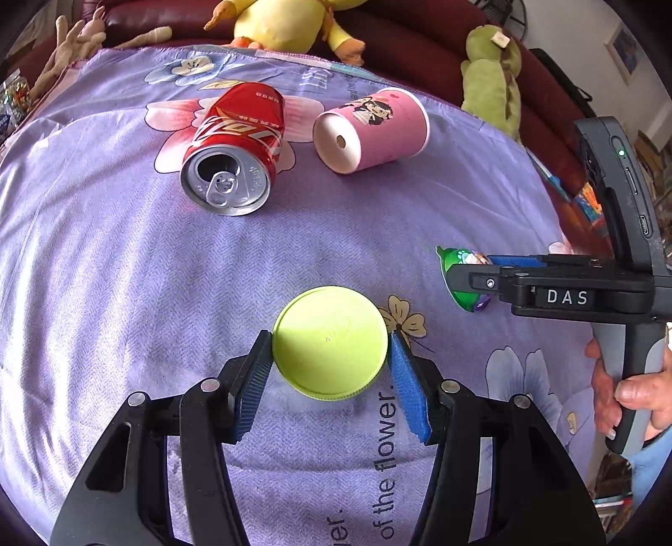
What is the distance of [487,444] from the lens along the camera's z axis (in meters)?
0.131

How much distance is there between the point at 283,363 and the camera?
11.1 centimetres

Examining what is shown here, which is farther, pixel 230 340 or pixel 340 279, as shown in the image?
pixel 340 279

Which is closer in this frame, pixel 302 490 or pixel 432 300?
pixel 302 490

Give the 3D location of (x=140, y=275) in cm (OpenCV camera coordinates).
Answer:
(-10.7, 0.1, 11.9)

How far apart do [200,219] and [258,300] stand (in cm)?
6.5

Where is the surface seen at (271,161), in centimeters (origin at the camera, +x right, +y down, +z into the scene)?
(-3.1, -6.0, 12.8)

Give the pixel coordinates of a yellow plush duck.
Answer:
(285, 21)

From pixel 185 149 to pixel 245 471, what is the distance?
0.223 meters

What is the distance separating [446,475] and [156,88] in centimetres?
40.1

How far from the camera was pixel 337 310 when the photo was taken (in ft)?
0.399

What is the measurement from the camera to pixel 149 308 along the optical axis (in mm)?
114

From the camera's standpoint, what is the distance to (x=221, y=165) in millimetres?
123

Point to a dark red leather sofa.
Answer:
(420, 38)

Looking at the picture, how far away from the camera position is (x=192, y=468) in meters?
0.040

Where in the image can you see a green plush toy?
(491, 84)

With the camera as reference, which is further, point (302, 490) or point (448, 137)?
point (448, 137)

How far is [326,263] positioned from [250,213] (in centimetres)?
5.9

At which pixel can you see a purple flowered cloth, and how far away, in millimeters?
(125, 273), 117 millimeters

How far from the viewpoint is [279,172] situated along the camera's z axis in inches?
7.23

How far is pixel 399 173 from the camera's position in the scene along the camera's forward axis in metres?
0.230
